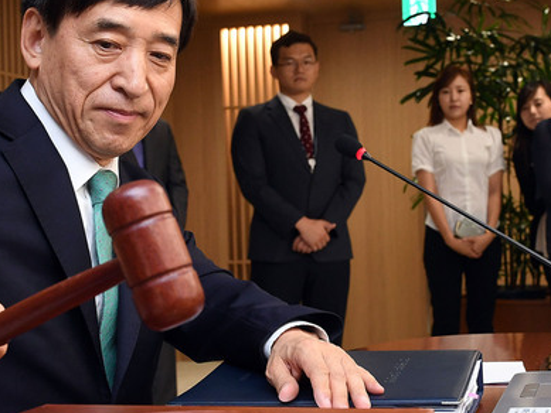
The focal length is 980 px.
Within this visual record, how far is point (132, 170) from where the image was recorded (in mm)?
1478

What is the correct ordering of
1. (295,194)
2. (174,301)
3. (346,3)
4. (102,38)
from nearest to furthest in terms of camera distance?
(174,301) < (102,38) < (295,194) < (346,3)

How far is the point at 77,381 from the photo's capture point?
1.22 meters

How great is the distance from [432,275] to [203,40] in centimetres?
371

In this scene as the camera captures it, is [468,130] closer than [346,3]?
Yes

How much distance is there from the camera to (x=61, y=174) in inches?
49.3

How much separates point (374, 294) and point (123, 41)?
6594 mm

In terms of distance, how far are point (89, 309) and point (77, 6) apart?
0.38m

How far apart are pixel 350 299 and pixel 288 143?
3.37 meters

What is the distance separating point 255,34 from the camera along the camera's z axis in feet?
25.3

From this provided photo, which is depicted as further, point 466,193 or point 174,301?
point 466,193

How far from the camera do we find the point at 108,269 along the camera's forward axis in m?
0.61

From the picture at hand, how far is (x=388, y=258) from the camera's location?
7.66 meters

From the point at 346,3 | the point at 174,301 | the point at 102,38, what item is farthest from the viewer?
the point at 346,3

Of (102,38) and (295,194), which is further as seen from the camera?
(295,194)

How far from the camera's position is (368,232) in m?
7.70

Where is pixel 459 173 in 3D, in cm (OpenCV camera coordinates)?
(90, -16, 479)

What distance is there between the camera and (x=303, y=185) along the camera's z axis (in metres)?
4.55

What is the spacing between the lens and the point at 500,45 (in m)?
5.70

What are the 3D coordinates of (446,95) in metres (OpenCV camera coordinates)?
(0.83, -0.54, 4.77)

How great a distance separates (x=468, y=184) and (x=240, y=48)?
133 inches

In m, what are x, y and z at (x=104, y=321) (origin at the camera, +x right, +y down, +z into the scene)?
(-0.22, 0.15, 1.28)

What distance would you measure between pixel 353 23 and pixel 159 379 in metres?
4.39
